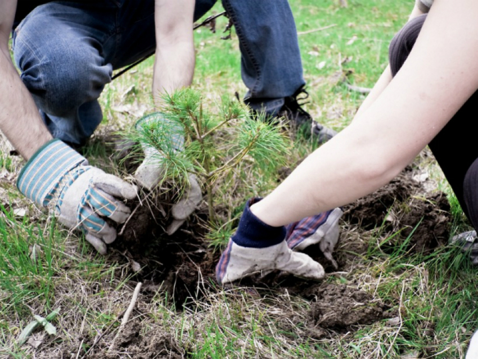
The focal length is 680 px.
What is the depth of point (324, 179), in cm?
100.6
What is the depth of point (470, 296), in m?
1.174
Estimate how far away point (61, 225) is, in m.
1.282
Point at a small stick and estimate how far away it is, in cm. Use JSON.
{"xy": [126, 314], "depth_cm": 114.0}
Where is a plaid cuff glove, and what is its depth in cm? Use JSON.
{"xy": [262, 253], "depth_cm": 115.0}
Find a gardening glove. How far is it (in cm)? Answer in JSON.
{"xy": [157, 171], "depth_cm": 124.2}
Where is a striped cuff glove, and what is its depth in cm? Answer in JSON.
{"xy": [76, 192], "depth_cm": 121.2}
